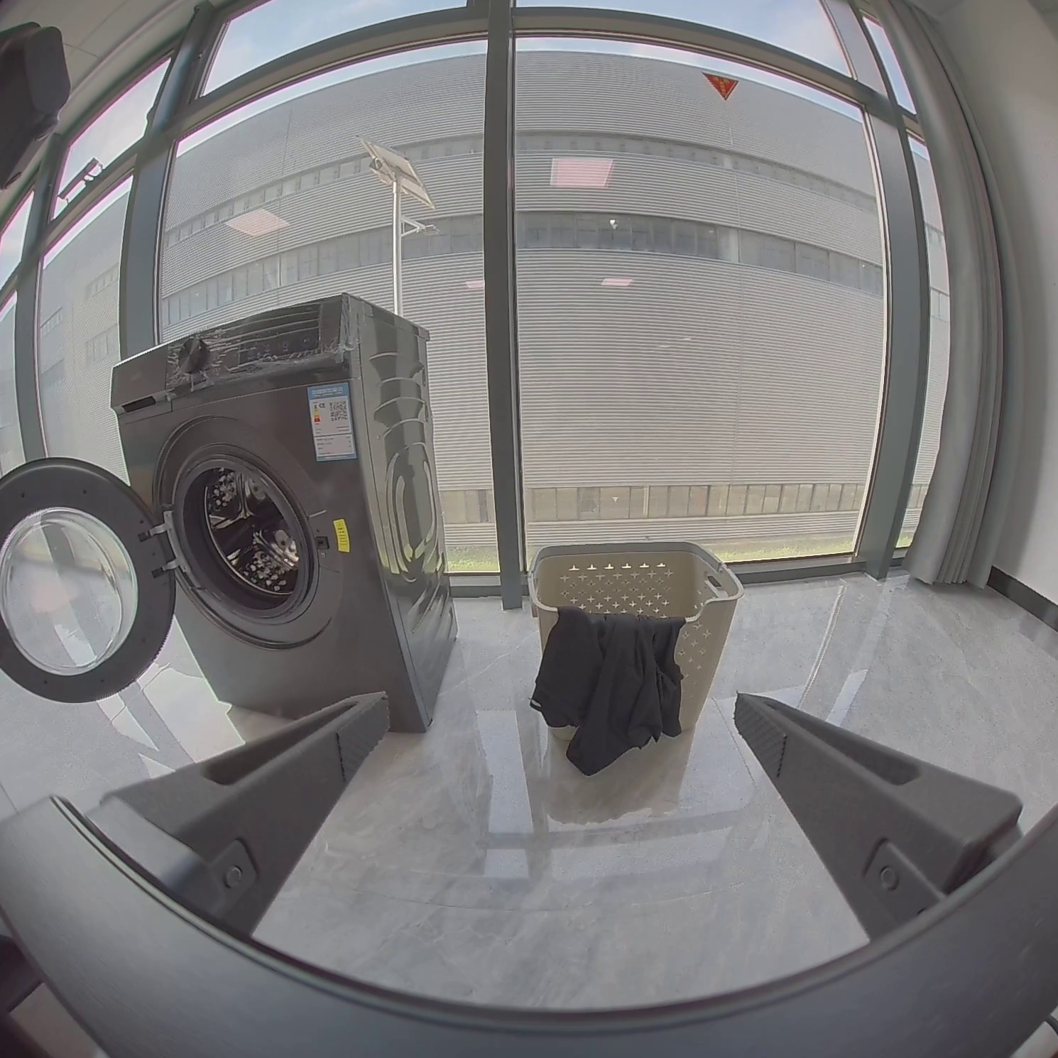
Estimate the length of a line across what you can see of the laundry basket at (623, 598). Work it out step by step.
True size ≈ 42.2 cm
Endpoints: (540, 551), (721, 654)
Size in the image = √((721 − 540)² + (654 − 551)²) = 208 px
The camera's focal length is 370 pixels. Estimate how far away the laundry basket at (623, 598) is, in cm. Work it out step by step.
Depth = focal length × true size / size in the image = 370 × 42.2 / 208 = 75.1 cm
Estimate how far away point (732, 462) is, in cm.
120.3
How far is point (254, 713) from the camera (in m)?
0.690
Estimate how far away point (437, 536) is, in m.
0.882
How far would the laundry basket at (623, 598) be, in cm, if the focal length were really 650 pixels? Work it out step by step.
Depth = focal length × true size / size in the image = 650 × 42.2 / 208 = 131.9 cm
